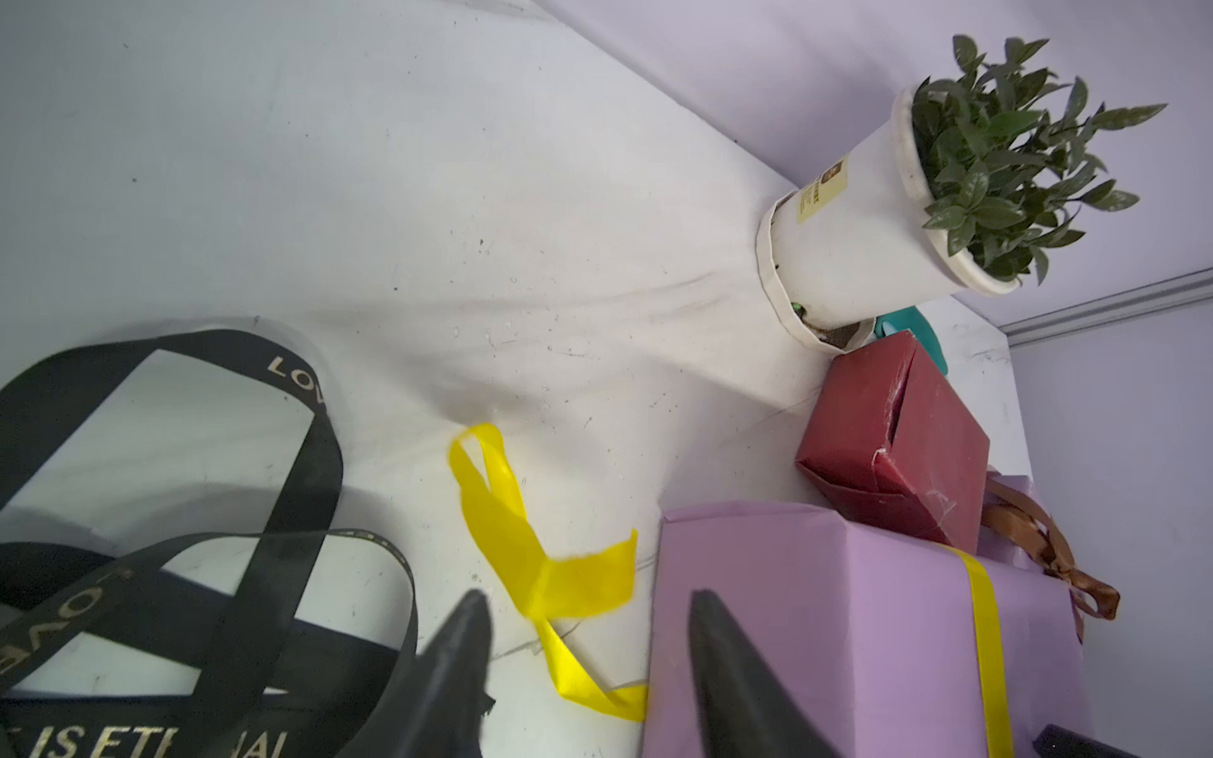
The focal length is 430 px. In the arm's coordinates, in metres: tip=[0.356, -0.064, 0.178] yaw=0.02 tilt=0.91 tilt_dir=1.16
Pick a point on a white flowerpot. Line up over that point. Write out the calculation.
White flowerpot: pixel (853, 259)
Going straight down, the gripper lands at: (455, 565)
Gap right in the image ≈ 0.278 m
Gap up in the image ≈ 0.213 m
Image right, in the arm's axes = (cos(yaw), sin(yaw)) = (cos(0.02), sin(0.02)) = (1.000, 0.020)
Image up, in the arm's axes = (-sin(yaw), cos(yaw)) = (-0.020, 1.000)
Move = gap right × image right + gap up × image up = 0.278 × (1.000, 0.020) + 0.213 × (-0.020, 1.000) = (0.274, 0.219) m
Goal = tip + move = (0.356, -0.064) + (0.274, 0.219) = (0.630, 0.155) m
Length of the move = √(0.274² + 0.219²) = 0.351 m
Lined up to begin with (within 0.02 m)? 0.351 ≥ 0.02, so no
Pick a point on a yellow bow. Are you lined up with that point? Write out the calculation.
Yellow bow: pixel (575, 588)
Going straight down, the gripper lands at: (455, 565)
Gap right in the image ≈ 0.072 m
Gap up in the image ≈ -0.014 m
Image right, in the arm's axes = (cos(yaw), sin(yaw)) = (cos(0.02), sin(0.02)) = (1.000, 0.020)
Image up, in the arm's axes = (-sin(yaw), cos(yaw)) = (-0.020, 1.000)
Move = gap right × image right + gap up × image up = 0.072 × (1.000, 0.020) + (-0.014) × (-0.020, 1.000) = (0.072, -0.013) m
Goal = tip + move = (0.356, -0.064) + (0.072, -0.013) = (0.428, -0.077) m
Length of the move = √(0.072² + (-0.013)²) = 0.073 m
Lined up (within 0.02 m)? 0.073 ≥ 0.02, so no
